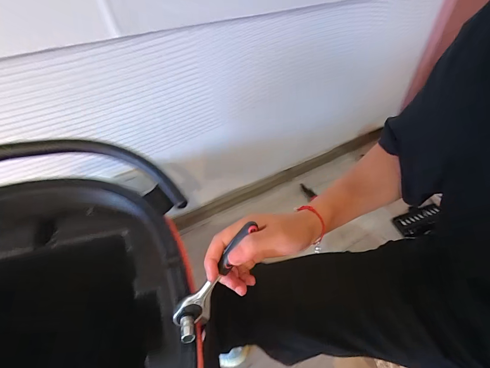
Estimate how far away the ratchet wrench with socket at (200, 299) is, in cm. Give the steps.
Edge pixels: (255, 221), (180, 340)
Actual size ≈ 14.8 cm
Size in the image = √((255 - 180)² + (340 - 221)²) = 141 px
Focal length ≈ 280 px
Distance = focal length × actual size / size in the image = 280 × 14.8 / 141 = 29.4 cm
